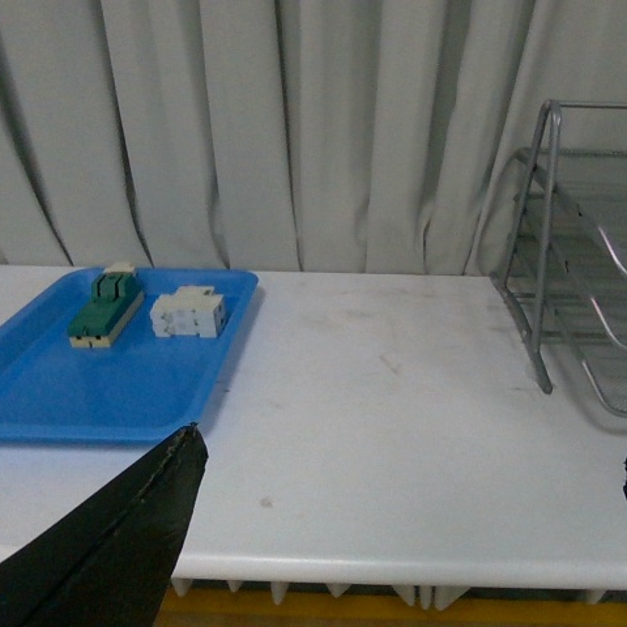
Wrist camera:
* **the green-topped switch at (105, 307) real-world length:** 12 centimetres.
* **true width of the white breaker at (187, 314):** 8 centimetres.
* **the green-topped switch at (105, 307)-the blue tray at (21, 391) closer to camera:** The blue tray.
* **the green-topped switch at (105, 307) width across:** 6 centimetres.
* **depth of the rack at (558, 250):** 54 centimetres.
